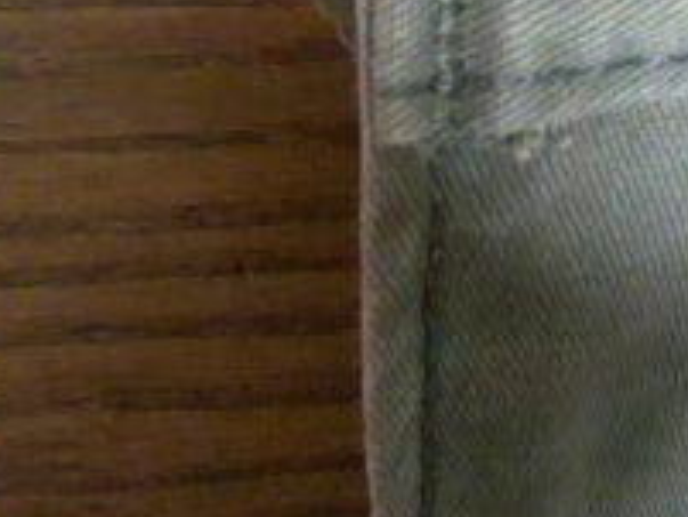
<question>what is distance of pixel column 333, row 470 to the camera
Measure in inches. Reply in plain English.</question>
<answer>Relative to the camera, pixel column 333, row 470 sits at a depth of 4in.</answer>
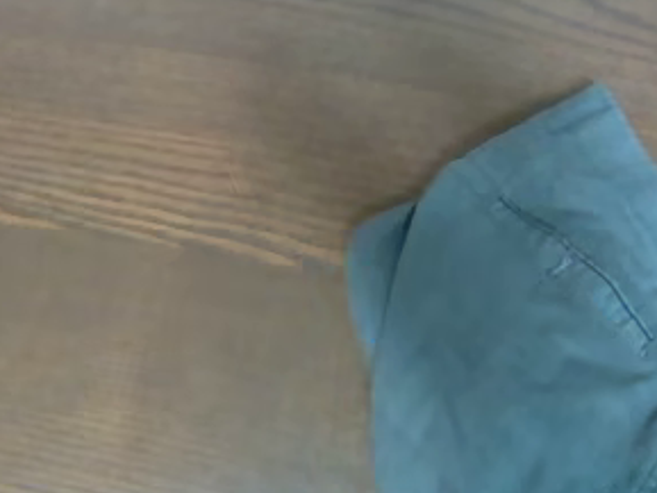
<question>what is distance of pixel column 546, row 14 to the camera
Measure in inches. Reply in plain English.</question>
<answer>Relative to the camera, pixel column 546, row 14 sits at a depth of 21in.</answer>
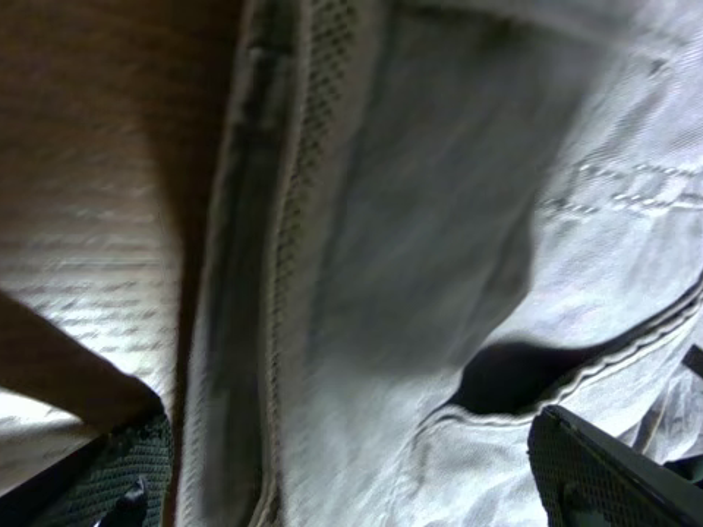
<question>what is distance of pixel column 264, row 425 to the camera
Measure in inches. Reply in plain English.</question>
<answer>Relative to the camera, pixel column 264, row 425 sits at a depth of 4in.</answer>
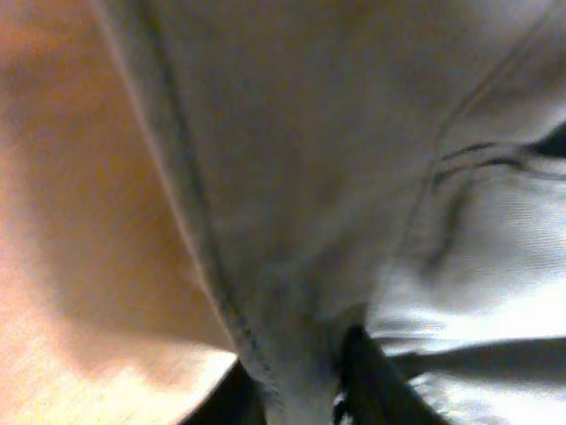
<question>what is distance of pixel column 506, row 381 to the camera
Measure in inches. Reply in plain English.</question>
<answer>Relative to the camera, pixel column 506, row 381 sits at a depth of 5in.</answer>
